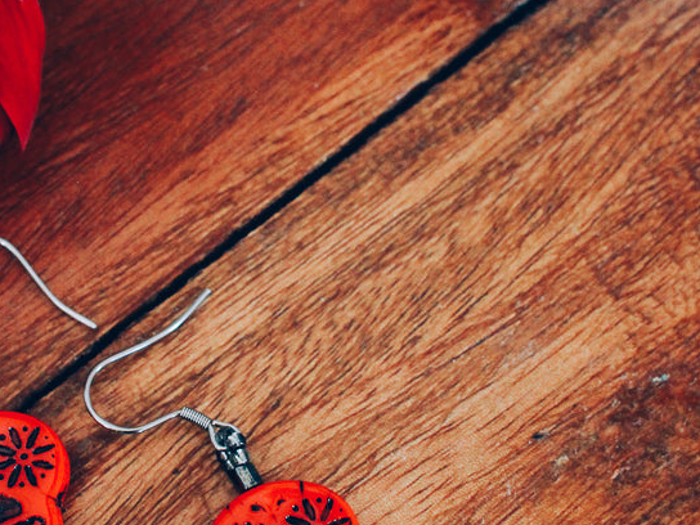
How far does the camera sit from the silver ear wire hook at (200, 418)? Depth: 213 mm.
